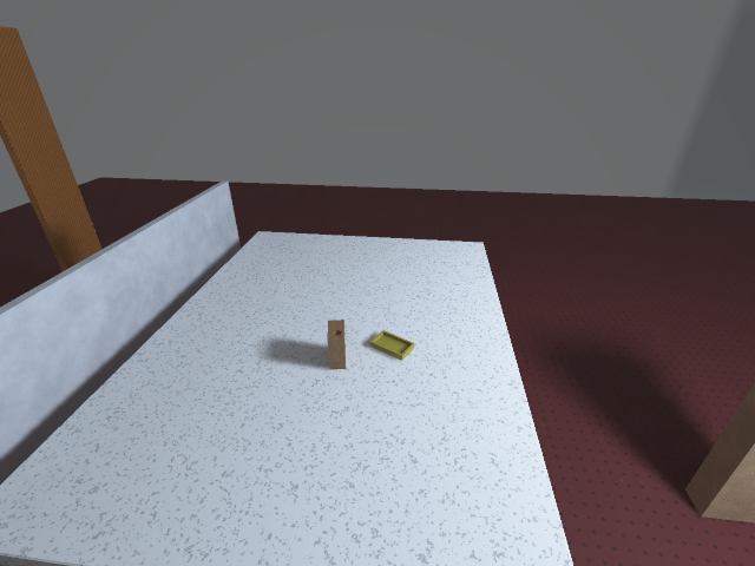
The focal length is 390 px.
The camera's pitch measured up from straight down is 60 degrees.
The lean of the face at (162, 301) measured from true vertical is 0 degrees.
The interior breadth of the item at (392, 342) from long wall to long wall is 4.1 cm.
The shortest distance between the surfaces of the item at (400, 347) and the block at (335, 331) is 5.2 cm.
